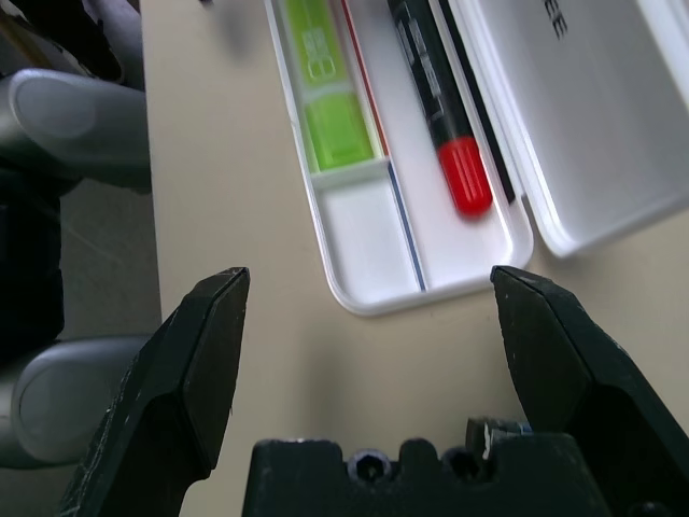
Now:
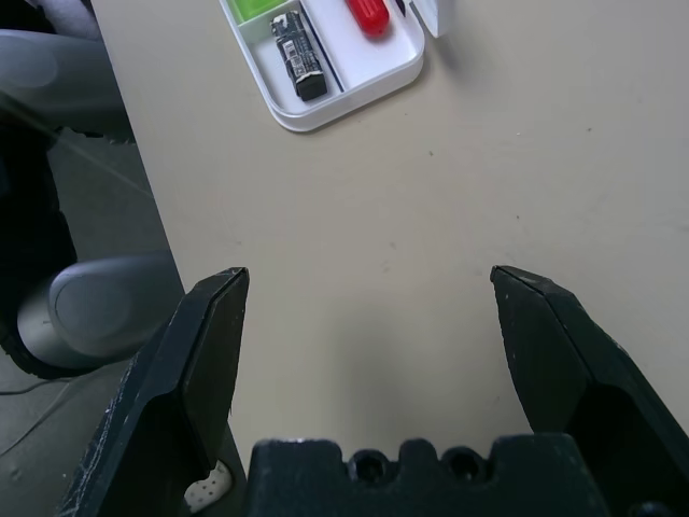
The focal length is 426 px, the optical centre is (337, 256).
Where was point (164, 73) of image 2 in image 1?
[208, 200]
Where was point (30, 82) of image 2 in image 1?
[60, 131]
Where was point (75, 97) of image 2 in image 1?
[105, 151]
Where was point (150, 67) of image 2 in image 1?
[193, 188]
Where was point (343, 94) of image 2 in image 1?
[423, 290]
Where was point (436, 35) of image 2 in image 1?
[557, 253]
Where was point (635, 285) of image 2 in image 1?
out of view
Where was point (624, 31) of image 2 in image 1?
out of view
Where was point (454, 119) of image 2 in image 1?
hidden
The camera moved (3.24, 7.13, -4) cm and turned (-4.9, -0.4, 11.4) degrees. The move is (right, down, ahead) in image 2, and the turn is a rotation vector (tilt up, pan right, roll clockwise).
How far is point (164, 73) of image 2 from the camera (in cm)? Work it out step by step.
Same point in image 1: (208, 200)
Lens distortion: small
With the camera's turn undone = (208, 200) rotated by (4.9, 0.4, -11.4) degrees = (197, 190)
Shift in y = 190 − 73 = 117 px
Pixels from centre = 190 − 256 = -66 px
Depth = (focal length × move down − pixels from centre × move ahead) / shift = (426 × 7.13 − (-66) × (-4)) / 117 = (3037.38 − 264) / 117 = 2773.38 / 117 = 23.7 cm
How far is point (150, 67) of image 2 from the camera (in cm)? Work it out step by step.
Same point in image 1: (193, 188)
Lens distortion: small
With the camera's turn undone = (193, 188) rotated by (4.9, 0.4, -11.4) degrees = (180, 181)
Shift in y = 181 − 67 = 114 px
Pixels from centre = 181 − 256 = -75 px
Depth = (focal length × move down − pixels from centre × move ahead) / shift = (426 × 7.13 − (-75) × (-4)) / 114 = (3037.38 − 300) / 114 = 2737.38 / 114 = 24.0 cm
